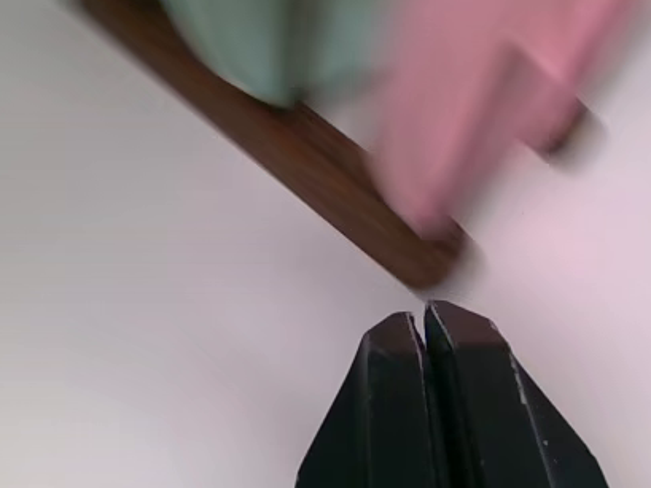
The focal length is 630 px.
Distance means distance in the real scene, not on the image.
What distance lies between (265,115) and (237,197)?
0.109 feet

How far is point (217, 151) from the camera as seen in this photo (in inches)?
10.29

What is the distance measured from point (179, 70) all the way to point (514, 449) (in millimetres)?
228

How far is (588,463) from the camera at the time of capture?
63 mm

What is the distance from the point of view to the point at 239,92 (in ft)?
0.813

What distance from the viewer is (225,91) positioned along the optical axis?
249 millimetres

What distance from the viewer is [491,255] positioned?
0.245 m

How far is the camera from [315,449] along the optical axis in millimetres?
67

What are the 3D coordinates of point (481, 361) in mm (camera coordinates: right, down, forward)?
(18, 14, 72)

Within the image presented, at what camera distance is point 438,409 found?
0.074 m

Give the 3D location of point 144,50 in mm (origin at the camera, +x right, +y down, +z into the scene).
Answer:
(-73, -78, 264)

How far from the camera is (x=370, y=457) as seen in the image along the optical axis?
0.202 ft

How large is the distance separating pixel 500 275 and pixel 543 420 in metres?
0.179

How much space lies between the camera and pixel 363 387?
7.2 centimetres

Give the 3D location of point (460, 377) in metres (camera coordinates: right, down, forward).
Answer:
(0.015, 0.015, 0.070)

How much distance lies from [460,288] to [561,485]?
0.589 ft

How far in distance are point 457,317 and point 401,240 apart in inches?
5.57
